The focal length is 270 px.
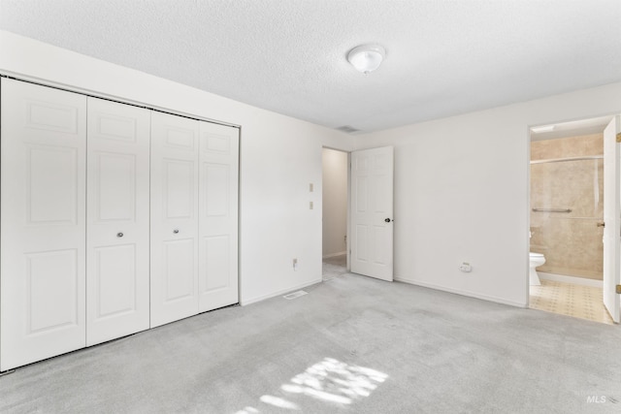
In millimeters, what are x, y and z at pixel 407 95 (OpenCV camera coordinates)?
(1058, -1223, 2988)

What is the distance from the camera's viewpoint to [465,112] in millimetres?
3588

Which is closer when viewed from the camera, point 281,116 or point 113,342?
point 113,342

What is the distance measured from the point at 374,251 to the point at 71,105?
4.03m

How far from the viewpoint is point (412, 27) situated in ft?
5.97

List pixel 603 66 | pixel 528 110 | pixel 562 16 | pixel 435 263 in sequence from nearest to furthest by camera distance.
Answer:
pixel 562 16 → pixel 603 66 → pixel 528 110 → pixel 435 263

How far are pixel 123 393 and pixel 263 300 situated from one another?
5.93ft

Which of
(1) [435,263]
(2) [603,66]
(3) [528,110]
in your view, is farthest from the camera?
(1) [435,263]

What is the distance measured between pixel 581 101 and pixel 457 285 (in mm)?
2479

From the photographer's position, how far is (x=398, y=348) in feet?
7.48

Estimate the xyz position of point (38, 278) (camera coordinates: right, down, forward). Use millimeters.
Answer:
(-2036, 537, 2039)

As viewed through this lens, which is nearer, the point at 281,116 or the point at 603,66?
the point at 603,66

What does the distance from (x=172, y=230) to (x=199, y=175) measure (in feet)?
2.09

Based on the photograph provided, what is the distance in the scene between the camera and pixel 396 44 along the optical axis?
6.60ft

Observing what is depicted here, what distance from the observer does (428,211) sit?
3992 mm

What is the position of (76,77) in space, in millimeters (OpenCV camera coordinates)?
(-1853, -1028, 2156)

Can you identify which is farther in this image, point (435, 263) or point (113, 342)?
point (435, 263)

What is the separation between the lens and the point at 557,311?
10.1 ft

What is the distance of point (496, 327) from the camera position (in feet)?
8.74

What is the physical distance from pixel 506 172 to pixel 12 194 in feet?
15.4

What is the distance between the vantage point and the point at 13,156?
6.33ft

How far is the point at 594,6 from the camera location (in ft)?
5.31

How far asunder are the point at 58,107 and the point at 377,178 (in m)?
3.82
